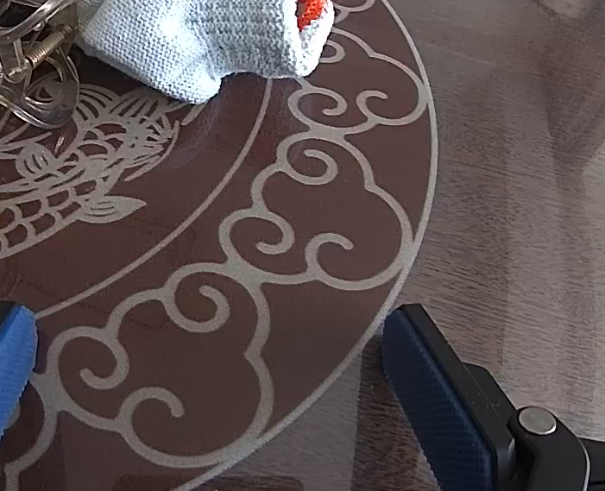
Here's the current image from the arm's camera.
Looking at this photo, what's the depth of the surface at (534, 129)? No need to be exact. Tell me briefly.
Roughly 175 millimeters.
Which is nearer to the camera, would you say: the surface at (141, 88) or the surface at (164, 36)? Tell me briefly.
Should be the surface at (164, 36).
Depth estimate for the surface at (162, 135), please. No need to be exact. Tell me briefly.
Roughly 150 millimeters from the viewpoint.
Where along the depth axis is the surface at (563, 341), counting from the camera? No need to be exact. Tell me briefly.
That's 136 millimeters.
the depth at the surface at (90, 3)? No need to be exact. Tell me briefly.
Maybe 132 millimeters.
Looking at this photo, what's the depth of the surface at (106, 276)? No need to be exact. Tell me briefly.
Looks like 126 millimeters.
